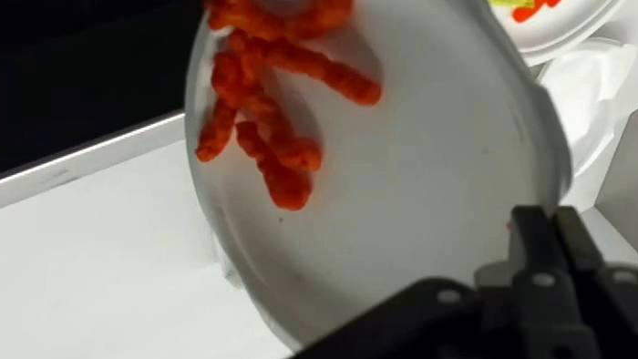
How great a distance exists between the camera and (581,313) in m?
0.124

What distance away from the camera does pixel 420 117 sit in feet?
0.603

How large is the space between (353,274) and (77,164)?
6.23 inches

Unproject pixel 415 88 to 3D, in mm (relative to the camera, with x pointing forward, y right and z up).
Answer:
(182, 26, 25)

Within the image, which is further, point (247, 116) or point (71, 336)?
point (71, 336)

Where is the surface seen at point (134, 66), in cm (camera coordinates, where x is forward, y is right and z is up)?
(29.8, -7.6, 4.8)

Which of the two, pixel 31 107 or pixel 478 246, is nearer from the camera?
pixel 478 246

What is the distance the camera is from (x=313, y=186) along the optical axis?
21.6 centimetres

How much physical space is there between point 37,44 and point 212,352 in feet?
1.022

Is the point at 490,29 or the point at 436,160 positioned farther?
the point at 436,160

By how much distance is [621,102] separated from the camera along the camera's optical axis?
21.50 inches

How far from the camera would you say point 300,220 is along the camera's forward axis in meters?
0.223

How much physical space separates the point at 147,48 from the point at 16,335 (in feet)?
0.631

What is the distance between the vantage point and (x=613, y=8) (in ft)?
1.341

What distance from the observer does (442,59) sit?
0.172m

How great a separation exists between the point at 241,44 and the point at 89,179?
15.3 cm

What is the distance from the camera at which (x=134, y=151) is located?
32.8 cm

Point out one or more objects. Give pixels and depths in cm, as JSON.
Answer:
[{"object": "plate", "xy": [416, 182], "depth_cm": 19.2}]
